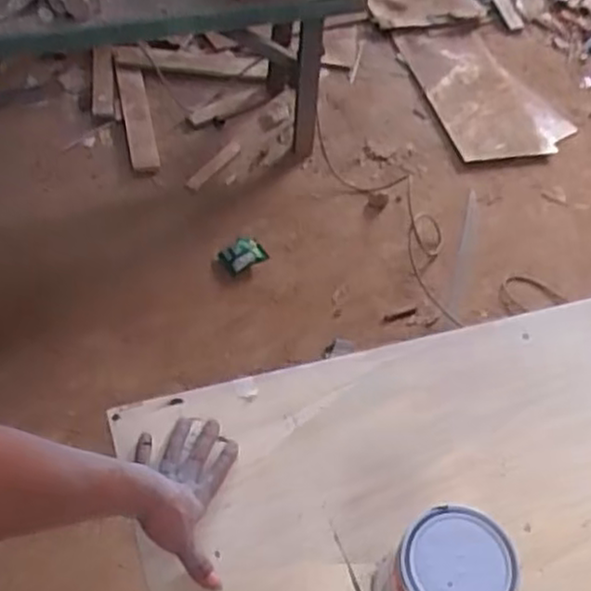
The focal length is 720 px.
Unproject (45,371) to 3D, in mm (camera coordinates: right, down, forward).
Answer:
(-649, 196, 1862)

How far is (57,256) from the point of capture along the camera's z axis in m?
1.97

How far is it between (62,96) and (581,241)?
1.63 m

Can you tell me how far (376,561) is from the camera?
0.73 metres

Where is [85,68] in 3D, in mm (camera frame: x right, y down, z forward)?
(-681, -737, 2382)

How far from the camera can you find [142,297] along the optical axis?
191.5 centimetres

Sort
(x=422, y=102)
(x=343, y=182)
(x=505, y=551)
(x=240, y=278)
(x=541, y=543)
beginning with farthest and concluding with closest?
(x=422, y=102) → (x=343, y=182) → (x=240, y=278) → (x=541, y=543) → (x=505, y=551)

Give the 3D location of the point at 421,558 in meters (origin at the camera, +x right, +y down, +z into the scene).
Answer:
(0.110, 0.230, 0.625)

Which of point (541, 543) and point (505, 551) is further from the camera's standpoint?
point (541, 543)

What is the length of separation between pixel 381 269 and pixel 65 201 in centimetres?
96.1

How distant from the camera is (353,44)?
2.66 meters

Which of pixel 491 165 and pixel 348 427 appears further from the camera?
pixel 491 165

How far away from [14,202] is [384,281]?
112.2cm

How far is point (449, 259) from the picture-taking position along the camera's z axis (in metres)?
2.04

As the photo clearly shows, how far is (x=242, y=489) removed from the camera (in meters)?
0.76

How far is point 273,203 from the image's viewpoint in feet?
6.88

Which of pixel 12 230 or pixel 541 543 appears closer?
pixel 541 543

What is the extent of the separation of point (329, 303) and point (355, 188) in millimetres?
441

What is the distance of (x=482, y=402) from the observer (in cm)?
85.9

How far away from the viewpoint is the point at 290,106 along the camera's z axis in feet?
7.68

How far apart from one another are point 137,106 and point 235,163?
434 mm

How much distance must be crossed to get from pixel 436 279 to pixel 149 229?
80.5 centimetres

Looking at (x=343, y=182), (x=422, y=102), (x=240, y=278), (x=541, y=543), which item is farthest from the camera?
(x=422, y=102)
